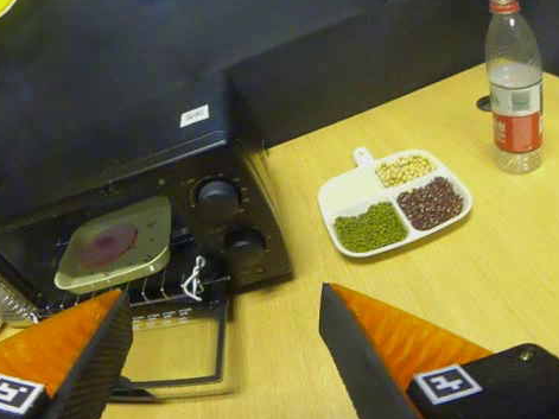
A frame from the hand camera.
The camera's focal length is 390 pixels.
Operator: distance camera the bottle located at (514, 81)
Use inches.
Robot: 12.2
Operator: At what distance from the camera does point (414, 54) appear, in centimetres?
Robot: 55.1
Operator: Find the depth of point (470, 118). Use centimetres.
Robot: 50.9
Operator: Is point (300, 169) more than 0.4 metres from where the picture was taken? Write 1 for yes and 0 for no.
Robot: 1
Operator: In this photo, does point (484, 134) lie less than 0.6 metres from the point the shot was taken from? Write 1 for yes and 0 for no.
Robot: 1
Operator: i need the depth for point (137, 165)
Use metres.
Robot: 0.308
